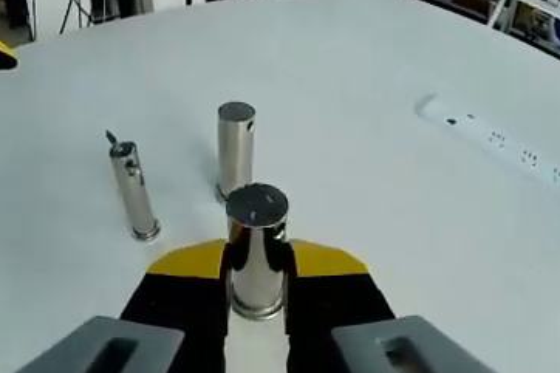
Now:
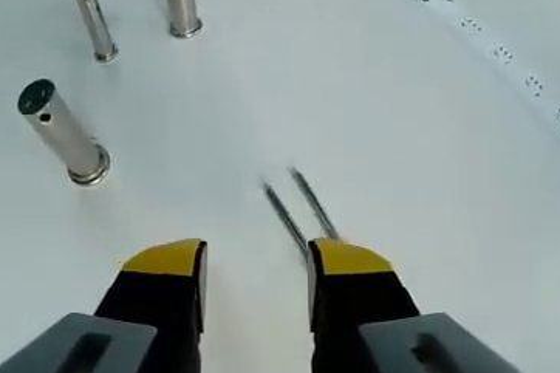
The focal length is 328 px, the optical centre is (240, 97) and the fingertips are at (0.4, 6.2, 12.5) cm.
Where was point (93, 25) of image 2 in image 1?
[134, 200]
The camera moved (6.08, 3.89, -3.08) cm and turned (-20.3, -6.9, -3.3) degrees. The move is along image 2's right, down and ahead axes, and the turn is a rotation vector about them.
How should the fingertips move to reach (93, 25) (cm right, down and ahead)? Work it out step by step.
In image 1: (134, 200)
Lens distortion: too large to triangulate
Depth ≈ 19.7 cm
Right of the camera ≈ -9.7 cm
Down from the camera ≈ -4.8 cm
From the fingertips = (right, down, depth) - fingertips = (-9.7, -4.8, 19.7) - (0.4, 6.2, 12.5) = (-10.1, -11.0, 7.2) cm
If I closed now, would that point be between the fingertips? no
